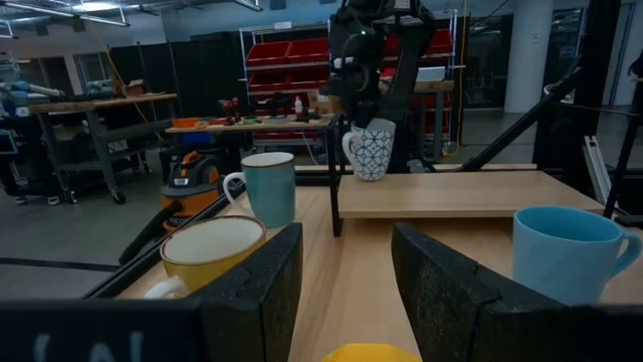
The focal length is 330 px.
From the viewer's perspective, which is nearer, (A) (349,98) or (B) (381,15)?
(B) (381,15)

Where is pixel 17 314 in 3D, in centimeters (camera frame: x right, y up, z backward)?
(-3.1, -1.3, -3.3)

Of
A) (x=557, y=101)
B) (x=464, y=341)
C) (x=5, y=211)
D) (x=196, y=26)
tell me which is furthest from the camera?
(x=196, y=26)

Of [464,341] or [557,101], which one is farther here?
[557,101]

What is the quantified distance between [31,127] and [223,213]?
4.49 meters

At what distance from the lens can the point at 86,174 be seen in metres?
4.45

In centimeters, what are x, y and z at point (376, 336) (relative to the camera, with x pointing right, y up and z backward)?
(5.2, -15.2, -32.5)

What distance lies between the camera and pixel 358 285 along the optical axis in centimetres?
40.6

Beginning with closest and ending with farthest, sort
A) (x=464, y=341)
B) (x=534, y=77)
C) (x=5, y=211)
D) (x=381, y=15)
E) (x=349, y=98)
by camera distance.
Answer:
(x=464, y=341) < (x=381, y=15) < (x=349, y=98) < (x=5, y=211) < (x=534, y=77)

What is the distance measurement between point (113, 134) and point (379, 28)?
13.596 ft

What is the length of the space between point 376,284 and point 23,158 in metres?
4.95

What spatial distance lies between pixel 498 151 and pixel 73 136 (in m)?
4.71

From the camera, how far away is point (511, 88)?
4.59m

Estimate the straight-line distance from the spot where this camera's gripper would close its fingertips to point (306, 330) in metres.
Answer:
0.27

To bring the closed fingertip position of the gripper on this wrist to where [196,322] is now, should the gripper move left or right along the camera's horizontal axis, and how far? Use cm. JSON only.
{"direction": "left", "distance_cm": 2.3}

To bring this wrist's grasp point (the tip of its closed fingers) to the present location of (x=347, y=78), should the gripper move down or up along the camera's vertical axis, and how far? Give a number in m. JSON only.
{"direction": "up", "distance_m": 0.205}

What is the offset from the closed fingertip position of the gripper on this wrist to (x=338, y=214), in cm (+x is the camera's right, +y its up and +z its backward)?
(1.3, -3.0, -41.6)

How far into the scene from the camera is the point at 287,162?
0.56 meters

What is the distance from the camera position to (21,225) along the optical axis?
11.161ft

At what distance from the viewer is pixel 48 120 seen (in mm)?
3715

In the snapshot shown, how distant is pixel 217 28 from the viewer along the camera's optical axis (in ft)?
16.08

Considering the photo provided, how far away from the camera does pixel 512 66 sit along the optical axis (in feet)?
14.85

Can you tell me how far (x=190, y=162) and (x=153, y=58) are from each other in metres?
2.52

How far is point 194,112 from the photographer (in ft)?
14.98

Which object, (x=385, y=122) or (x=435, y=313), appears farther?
(x=385, y=122)

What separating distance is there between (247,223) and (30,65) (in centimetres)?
637.1

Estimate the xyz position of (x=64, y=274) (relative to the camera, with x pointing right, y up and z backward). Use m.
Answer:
(-1.959, -0.677, -2.432)
